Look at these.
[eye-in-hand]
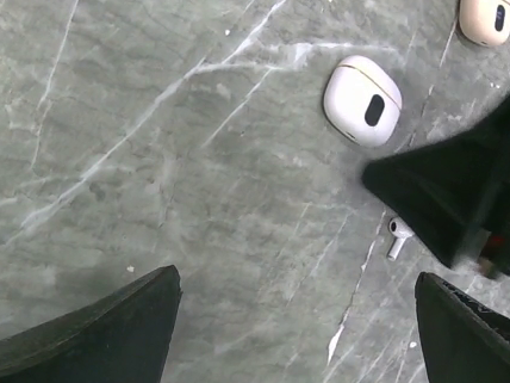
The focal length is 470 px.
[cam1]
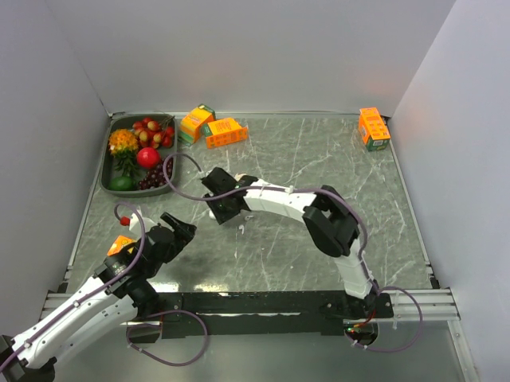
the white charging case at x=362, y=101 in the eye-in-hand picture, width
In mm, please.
50
